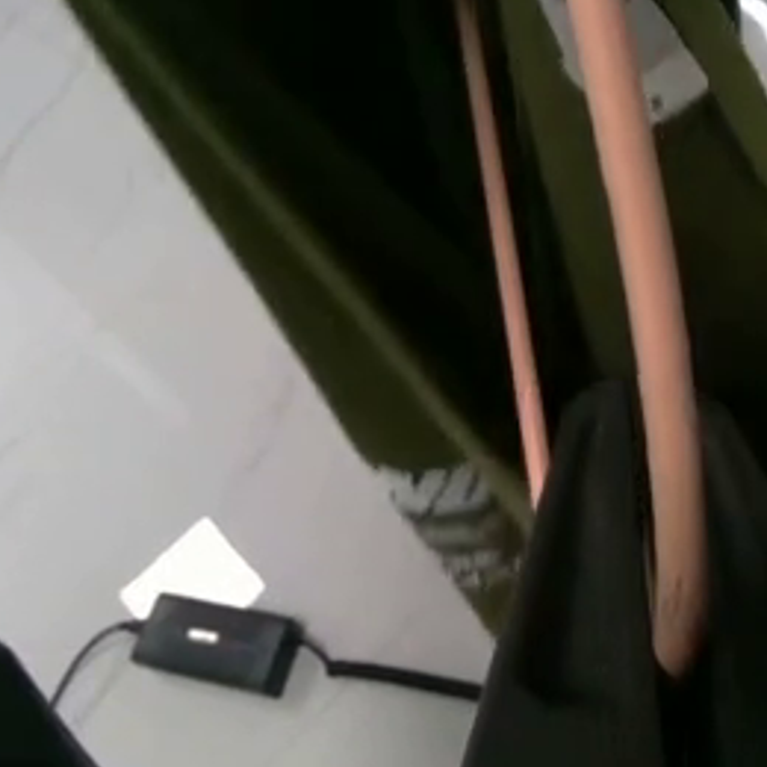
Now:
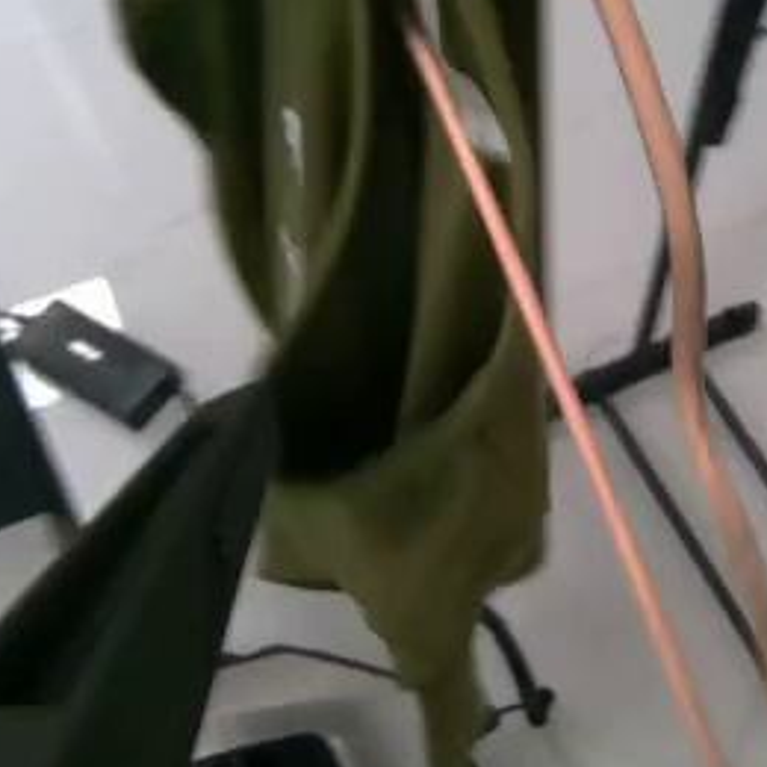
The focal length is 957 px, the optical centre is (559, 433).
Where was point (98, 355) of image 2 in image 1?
[217, 635]
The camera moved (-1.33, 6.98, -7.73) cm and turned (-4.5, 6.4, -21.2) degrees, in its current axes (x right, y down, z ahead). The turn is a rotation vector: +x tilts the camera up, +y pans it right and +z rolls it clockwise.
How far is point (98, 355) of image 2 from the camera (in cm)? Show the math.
Same point in image 1: (217, 635)
Lens distortion: small
Without the rotation = (217, 635) rotated by (4.5, -6.4, 21.2) degrees = (57, 405)
Parallax in y = 405 - 355 = 50 px
Pixels from centre = 405 - 433 = -28 px
Depth = (focal length * move down - pixels from centre * move ahead) / parallax = (957 * 6.98 - (-28) * (-7.73)) / 50 = (6679.86 - 216.44) / 50 = 6463.42 / 50 = 129.3 cm
